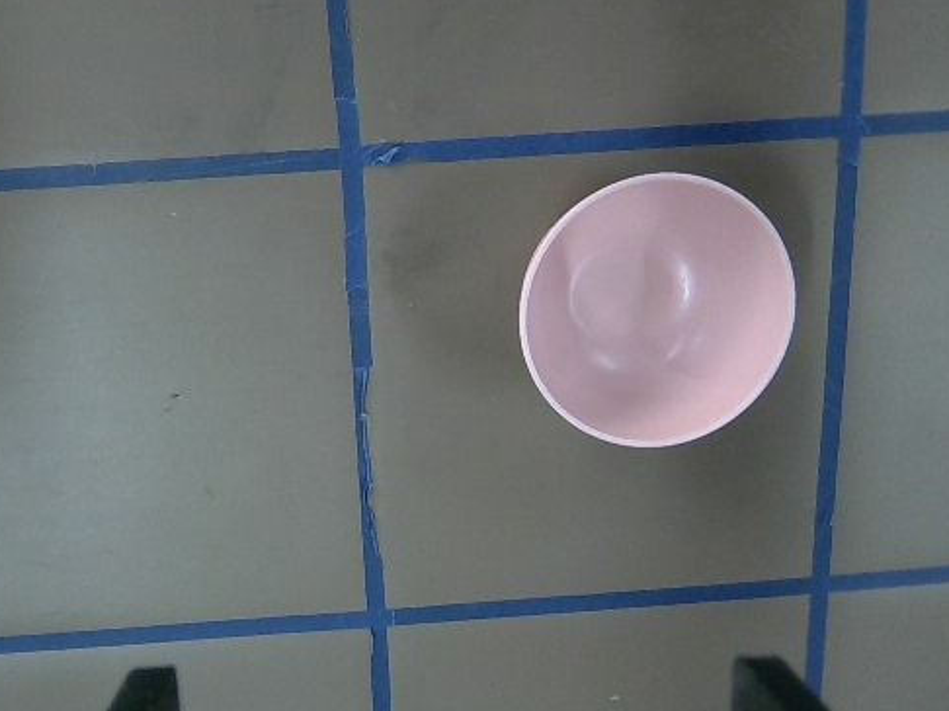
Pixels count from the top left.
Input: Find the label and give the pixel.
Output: No label in this image.
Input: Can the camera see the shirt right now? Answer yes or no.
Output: No.
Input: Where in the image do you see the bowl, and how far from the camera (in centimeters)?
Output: (x=657, y=307), 43 cm
